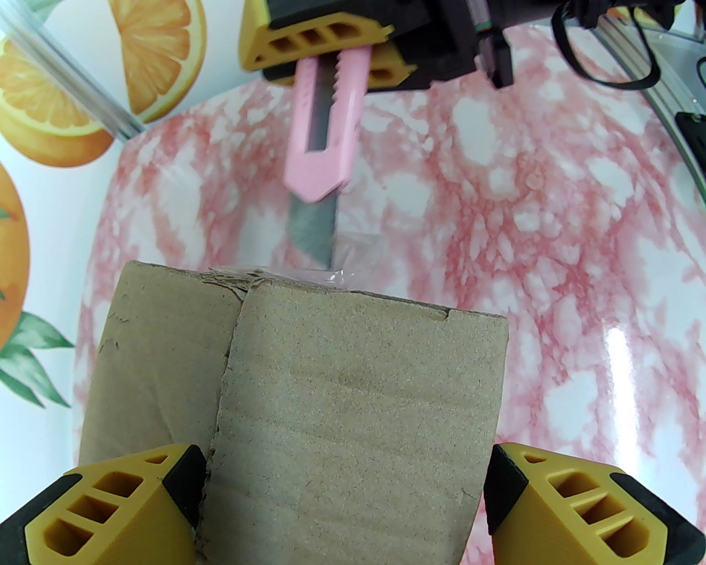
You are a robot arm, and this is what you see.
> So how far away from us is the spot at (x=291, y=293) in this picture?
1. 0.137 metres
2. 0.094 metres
2.
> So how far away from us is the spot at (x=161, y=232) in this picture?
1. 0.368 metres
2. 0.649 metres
1.
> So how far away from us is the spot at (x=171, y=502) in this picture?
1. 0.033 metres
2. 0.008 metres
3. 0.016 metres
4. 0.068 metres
4.
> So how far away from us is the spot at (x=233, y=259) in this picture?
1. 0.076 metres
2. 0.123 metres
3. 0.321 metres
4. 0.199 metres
3.
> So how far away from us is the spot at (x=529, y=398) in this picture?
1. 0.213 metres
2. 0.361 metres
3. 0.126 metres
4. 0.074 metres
1.
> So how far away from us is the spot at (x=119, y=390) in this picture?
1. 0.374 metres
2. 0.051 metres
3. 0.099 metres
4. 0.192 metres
3.
